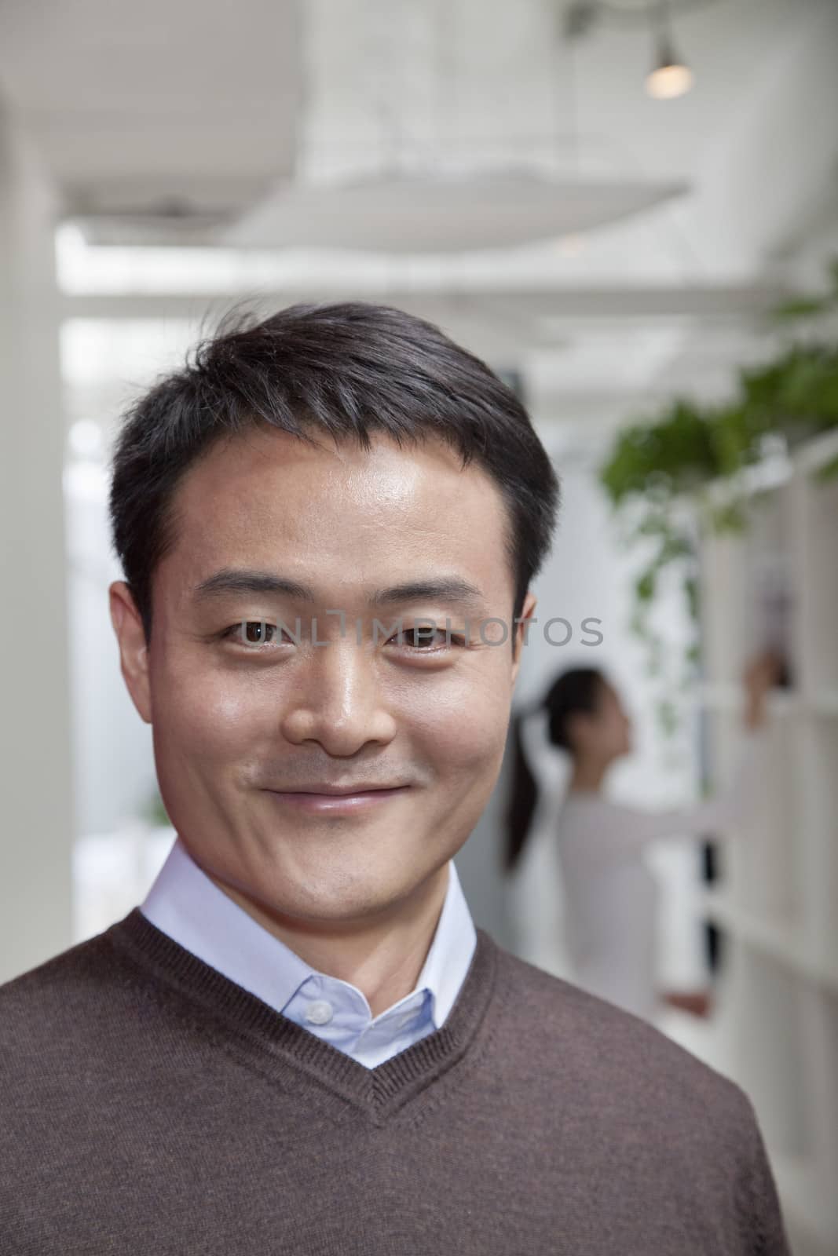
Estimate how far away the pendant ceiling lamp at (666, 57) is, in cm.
289.5
